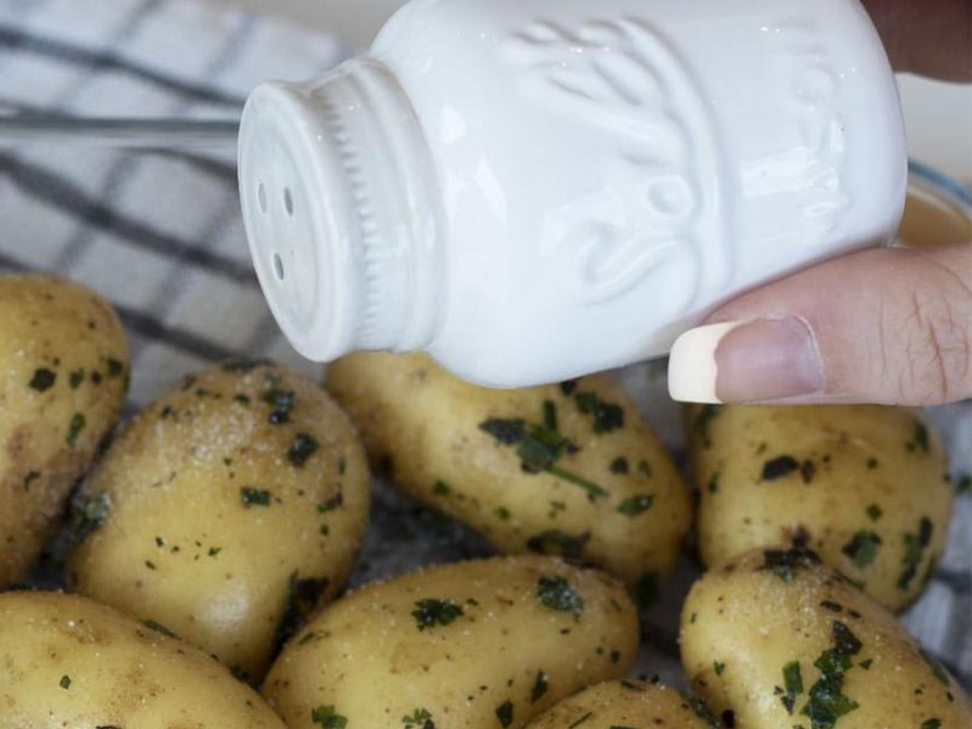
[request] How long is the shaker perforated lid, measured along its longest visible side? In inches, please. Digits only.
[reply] 1.3
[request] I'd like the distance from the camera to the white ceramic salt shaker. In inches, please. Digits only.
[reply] 11.9
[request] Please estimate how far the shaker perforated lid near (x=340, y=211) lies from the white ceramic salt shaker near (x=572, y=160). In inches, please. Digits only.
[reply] 1.1
